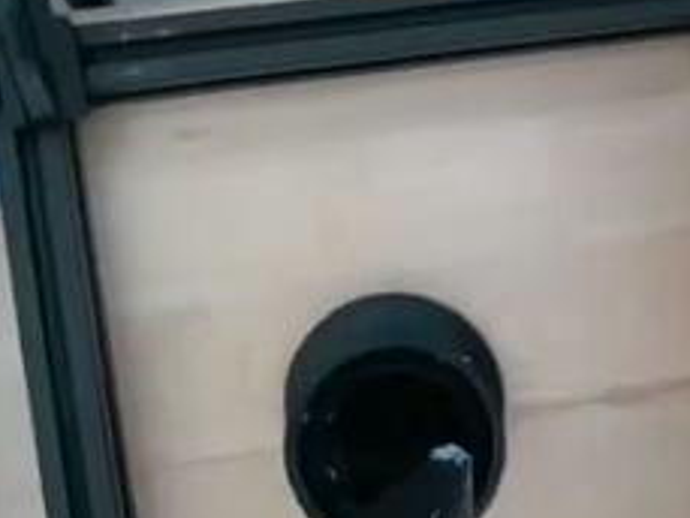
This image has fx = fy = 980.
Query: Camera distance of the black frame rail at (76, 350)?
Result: 29.6 centimetres from the camera.
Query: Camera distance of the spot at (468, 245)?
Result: 31.3 centimetres from the camera.
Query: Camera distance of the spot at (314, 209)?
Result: 31.5 centimetres from the camera.
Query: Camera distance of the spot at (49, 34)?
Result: 29.6 centimetres from the camera.
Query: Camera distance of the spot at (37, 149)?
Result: 30.5 centimetres from the camera.
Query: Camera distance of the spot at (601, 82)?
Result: 31.7 centimetres from the camera.
